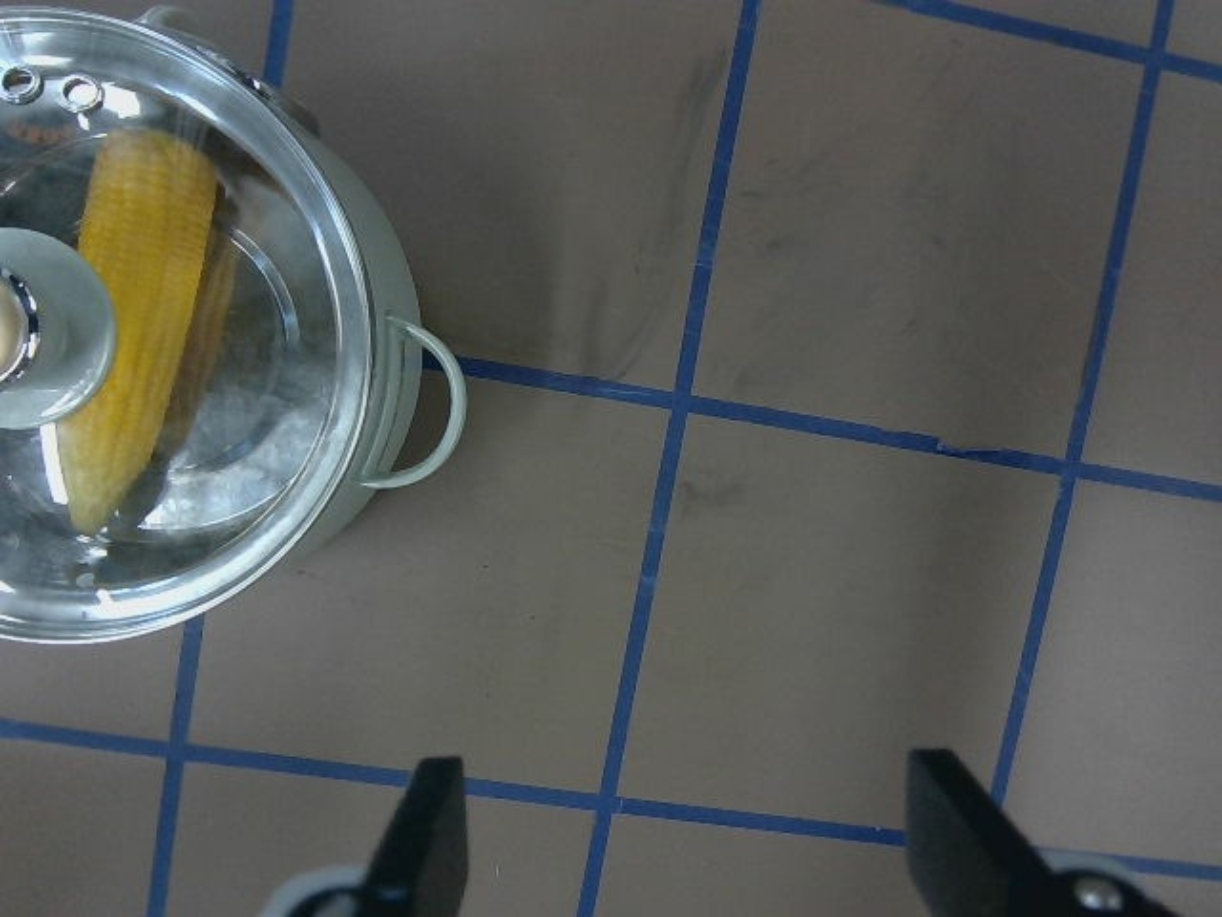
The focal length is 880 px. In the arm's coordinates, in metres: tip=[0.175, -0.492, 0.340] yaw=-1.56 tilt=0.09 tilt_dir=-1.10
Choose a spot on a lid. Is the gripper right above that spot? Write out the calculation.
Lid: at (184, 300)
Where the gripper would land: (591, 529)
Error right in the image ≈ -0.185 m
Error up in the image ≈ 0.119 m
Image right, in the arm's axes = (cos(yaw), sin(yaw)) = (cos(-1.56), sin(-1.56)) = (0.011, -1.000)
Image up, in the arm's axes = (-sin(yaw), cos(yaw)) = (1.000, 0.011)
Move = error right × image right + error up × image up = -0.185 × (0.011, -1.000) + 0.119 × (1.000, 0.011) = (0.117, 0.186) m
New position = tip + move = (0.175, -0.492) + (0.117, 0.186) = (0.292, -0.306) m
Distance to move = √(0.117² + 0.186²) = 0.220 m
Lined up (within 0.02 m)? 0.220 ≥ 0.02, so no
